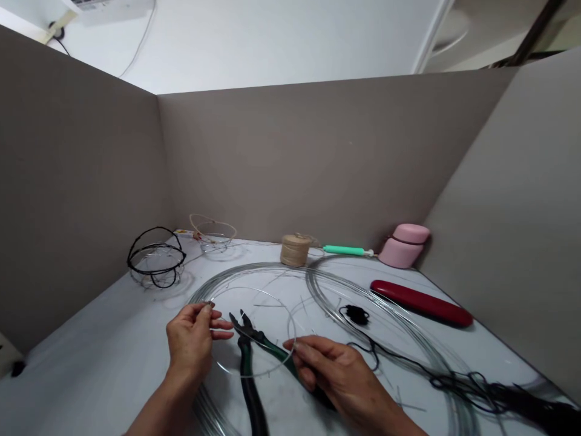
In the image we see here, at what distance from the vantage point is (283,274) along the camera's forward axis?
1.842ft

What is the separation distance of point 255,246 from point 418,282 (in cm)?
44.4

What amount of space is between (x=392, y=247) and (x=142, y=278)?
726mm

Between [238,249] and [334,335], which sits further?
[238,249]

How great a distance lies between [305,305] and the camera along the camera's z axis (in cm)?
47.1

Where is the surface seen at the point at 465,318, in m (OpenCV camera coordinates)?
(0.323, 0.265, 0.536)

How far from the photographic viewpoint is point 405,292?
575mm

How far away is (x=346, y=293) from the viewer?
0.54 meters

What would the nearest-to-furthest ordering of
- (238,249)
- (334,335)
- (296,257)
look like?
(334,335)
(296,257)
(238,249)

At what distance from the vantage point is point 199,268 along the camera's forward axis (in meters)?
0.51

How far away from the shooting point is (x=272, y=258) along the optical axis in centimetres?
63.5

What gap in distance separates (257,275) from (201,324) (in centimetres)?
28.2

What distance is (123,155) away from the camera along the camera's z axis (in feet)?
1.75

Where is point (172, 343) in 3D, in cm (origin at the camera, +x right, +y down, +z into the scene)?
(-15.1, 21.9, 21.9)

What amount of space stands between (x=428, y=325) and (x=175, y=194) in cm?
80.4

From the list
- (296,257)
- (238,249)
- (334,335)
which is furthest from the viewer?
(238,249)

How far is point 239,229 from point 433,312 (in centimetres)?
66.7

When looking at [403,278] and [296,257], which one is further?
[403,278]

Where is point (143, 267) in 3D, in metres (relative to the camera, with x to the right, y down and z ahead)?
(-0.413, 0.191, 0.451)

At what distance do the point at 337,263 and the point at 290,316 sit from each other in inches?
11.93

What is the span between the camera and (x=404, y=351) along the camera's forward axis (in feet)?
1.42

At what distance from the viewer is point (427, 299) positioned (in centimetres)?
56.6

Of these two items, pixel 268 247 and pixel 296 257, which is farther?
pixel 268 247
